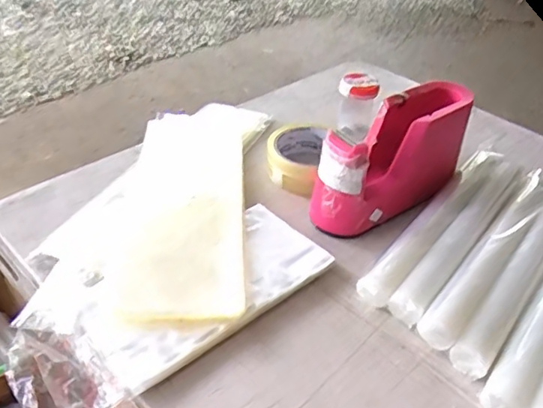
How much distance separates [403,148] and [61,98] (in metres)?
1.91

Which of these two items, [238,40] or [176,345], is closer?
[176,345]

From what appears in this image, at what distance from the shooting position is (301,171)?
1.872ft

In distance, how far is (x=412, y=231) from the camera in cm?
50.6

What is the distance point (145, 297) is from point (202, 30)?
8.210 ft

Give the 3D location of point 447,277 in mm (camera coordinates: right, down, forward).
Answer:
(148, 62, 465)

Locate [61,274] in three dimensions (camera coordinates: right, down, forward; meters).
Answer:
(-0.173, 0.058, 0.456)

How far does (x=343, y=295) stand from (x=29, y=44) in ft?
7.90

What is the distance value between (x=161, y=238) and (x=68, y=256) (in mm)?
82

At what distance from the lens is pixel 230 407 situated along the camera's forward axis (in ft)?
1.26

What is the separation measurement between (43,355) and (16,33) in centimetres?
250.0

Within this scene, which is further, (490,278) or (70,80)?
(70,80)

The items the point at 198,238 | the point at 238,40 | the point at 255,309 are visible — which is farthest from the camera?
the point at 238,40

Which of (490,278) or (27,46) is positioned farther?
(27,46)

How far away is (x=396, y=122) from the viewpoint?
1.761 feet

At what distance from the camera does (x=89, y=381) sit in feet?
1.29

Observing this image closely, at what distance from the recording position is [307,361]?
0.42m

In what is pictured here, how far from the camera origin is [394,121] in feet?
1.76

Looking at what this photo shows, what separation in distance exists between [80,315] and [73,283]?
39mm

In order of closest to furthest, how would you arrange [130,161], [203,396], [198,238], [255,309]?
1. [203,396]
2. [255,309]
3. [198,238]
4. [130,161]

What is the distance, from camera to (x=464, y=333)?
416 mm

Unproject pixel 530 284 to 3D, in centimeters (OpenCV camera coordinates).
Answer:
(21.6, 6.7, 46.1)

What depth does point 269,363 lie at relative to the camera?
41.4cm
